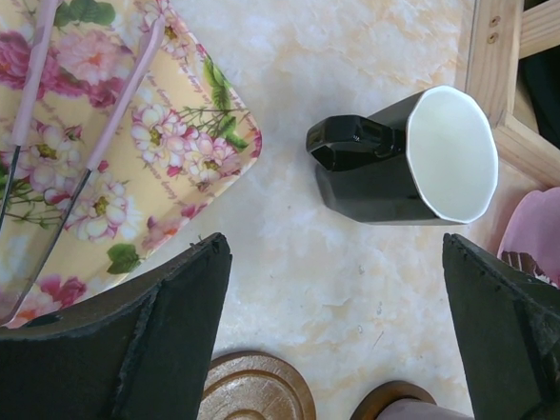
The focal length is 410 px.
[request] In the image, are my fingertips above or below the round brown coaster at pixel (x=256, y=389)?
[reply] In the image, the fingertips are above the round brown coaster at pixel (x=256, y=389).
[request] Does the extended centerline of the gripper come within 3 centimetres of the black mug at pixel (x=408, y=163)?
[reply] no
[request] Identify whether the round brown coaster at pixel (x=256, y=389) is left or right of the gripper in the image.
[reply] I'm going with left.
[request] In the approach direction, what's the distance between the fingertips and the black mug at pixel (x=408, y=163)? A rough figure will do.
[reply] Something like 7 centimetres.
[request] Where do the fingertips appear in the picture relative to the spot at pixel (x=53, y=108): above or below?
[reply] In the picture, the fingertips are below the spot at pixel (x=53, y=108).
